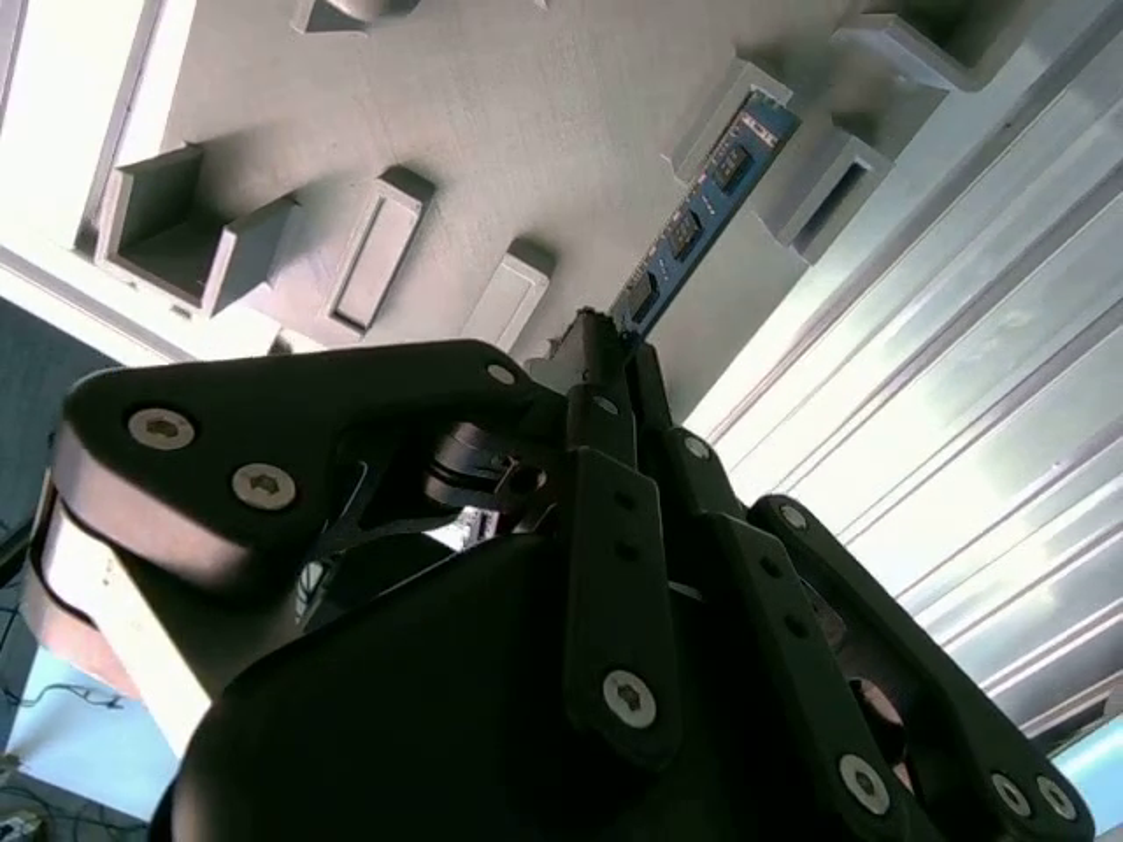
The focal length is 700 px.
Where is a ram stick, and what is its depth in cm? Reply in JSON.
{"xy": [713, 186], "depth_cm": 15.0}
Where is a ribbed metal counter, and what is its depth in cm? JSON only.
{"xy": [950, 386], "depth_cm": 25.5}
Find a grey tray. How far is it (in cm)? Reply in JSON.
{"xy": [529, 123], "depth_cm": 21.8}
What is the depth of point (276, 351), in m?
0.28
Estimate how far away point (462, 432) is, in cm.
10.9
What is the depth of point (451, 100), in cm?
21.6
